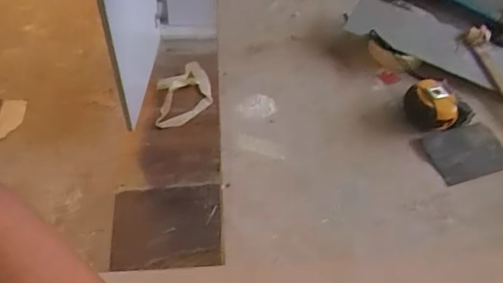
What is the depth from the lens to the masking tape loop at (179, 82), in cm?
176.1
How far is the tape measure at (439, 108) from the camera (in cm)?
64.9
